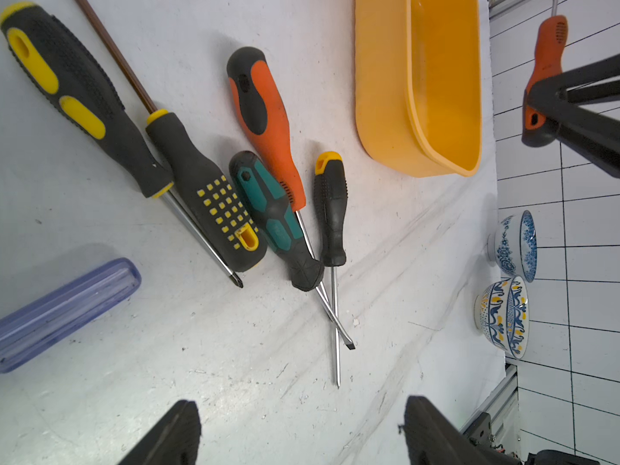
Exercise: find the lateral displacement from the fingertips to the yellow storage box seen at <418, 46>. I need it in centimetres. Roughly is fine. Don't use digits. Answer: Right: seventeen centimetres.
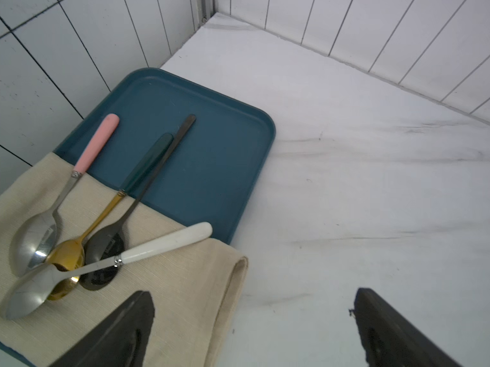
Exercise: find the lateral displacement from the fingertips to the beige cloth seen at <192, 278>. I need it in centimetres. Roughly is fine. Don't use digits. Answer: Left: five centimetres.
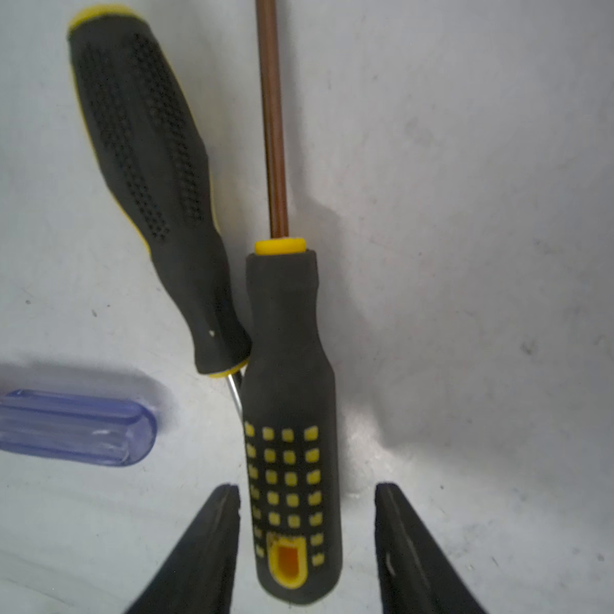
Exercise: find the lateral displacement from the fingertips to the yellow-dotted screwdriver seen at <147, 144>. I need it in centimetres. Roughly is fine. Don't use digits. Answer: Left: four centimetres.
